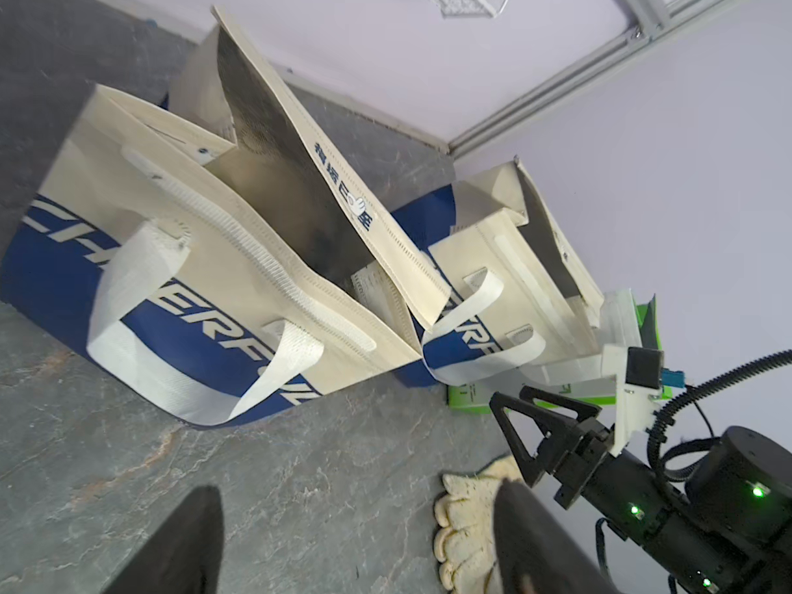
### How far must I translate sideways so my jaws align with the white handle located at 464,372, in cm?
right by 13.0

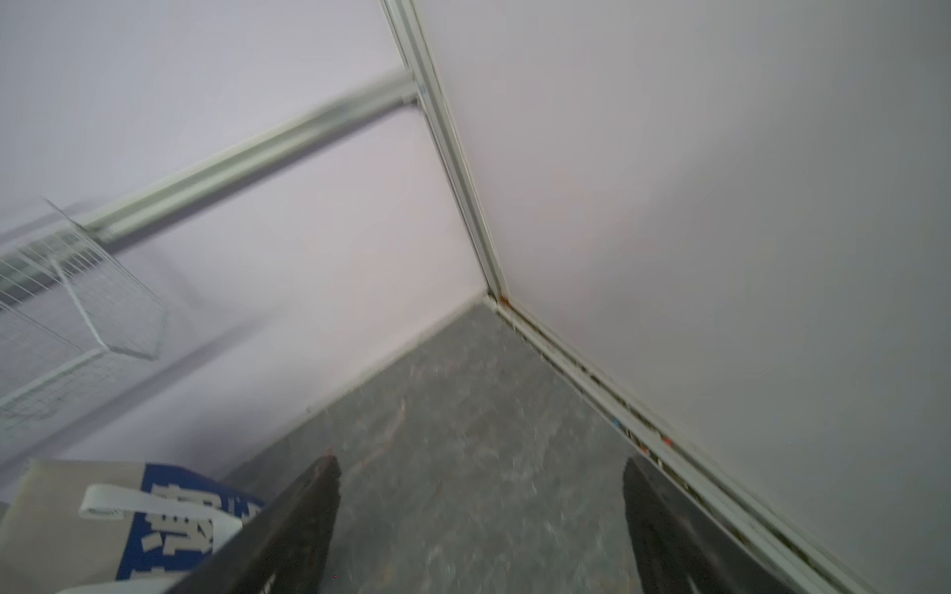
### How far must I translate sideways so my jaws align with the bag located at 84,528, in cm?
left by 31.9

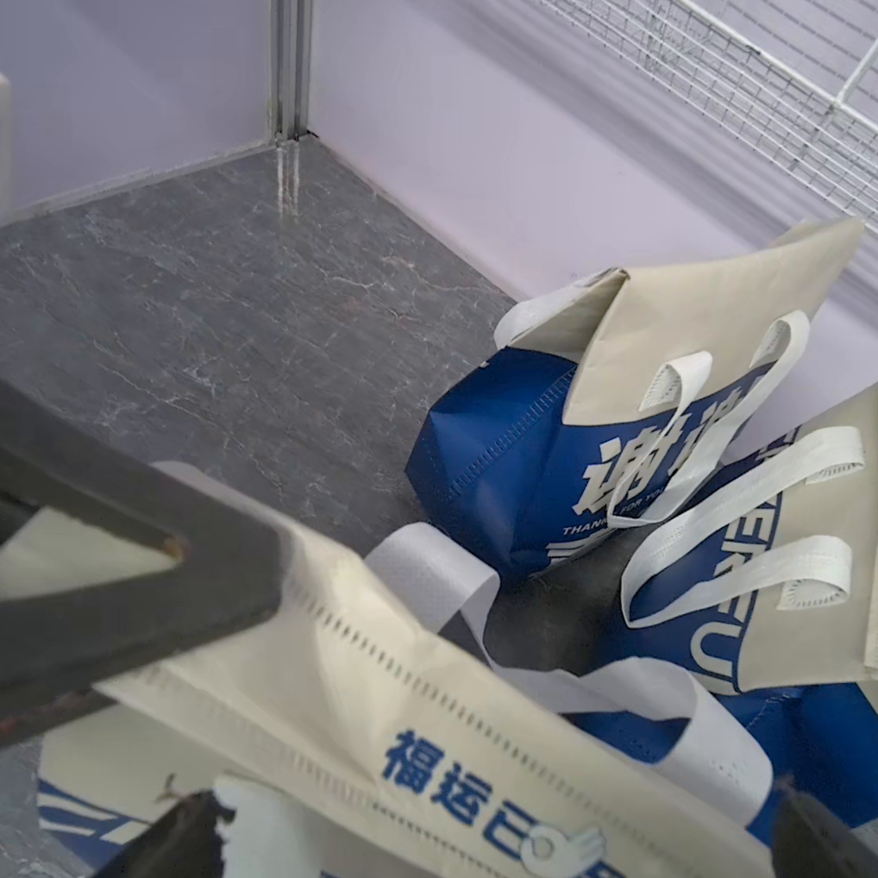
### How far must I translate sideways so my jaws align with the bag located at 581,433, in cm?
right by 4.3

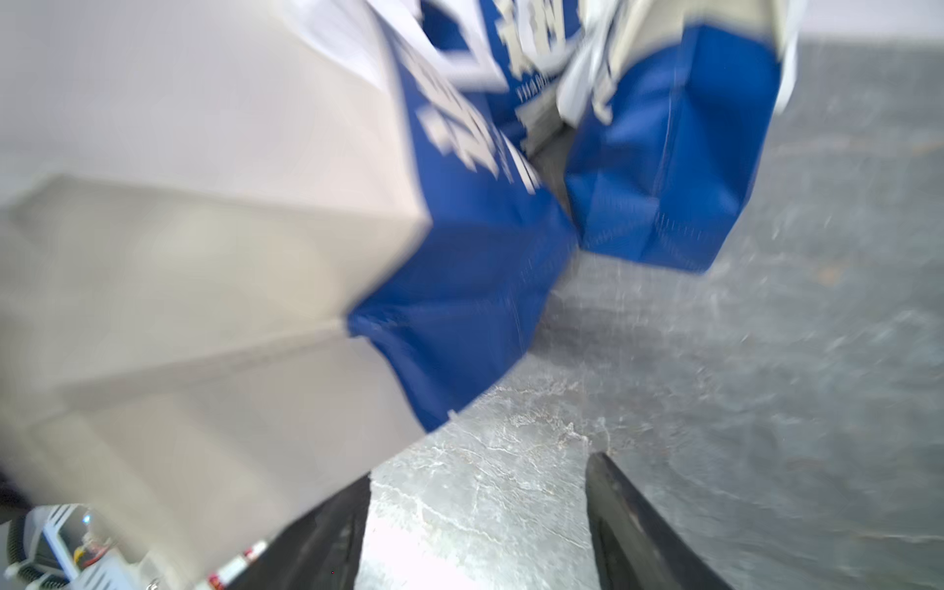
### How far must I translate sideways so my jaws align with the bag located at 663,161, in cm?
right by 13.9

